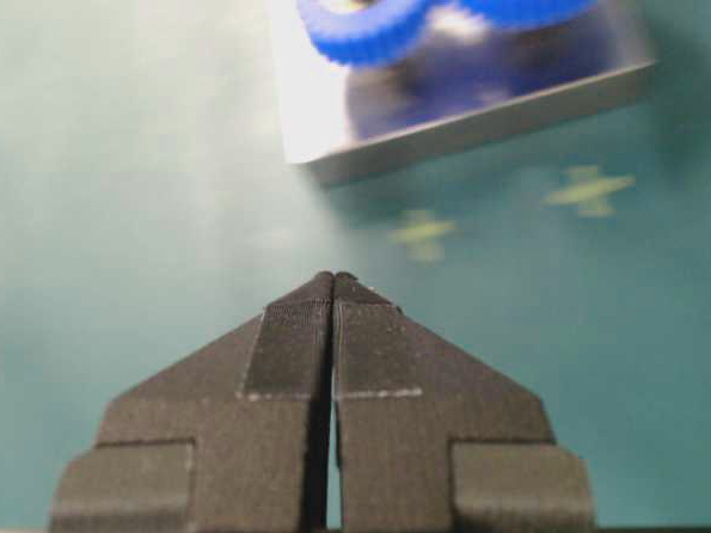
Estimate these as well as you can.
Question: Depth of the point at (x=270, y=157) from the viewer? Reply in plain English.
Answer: It's roughly 14.9 inches from the lens.

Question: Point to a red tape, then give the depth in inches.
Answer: I'd need a view that shows the red tape, and this one doesn't.

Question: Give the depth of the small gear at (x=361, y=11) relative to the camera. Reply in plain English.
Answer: It's 12.4 inches away.

